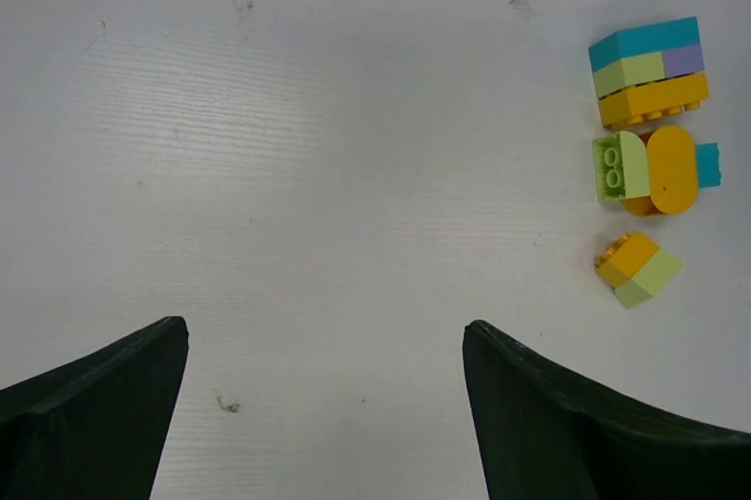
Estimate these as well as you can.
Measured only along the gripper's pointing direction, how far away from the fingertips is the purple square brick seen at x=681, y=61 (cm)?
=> 25.2
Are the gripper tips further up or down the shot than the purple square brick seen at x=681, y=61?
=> down
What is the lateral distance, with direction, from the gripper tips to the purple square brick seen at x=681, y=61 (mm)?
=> right 243
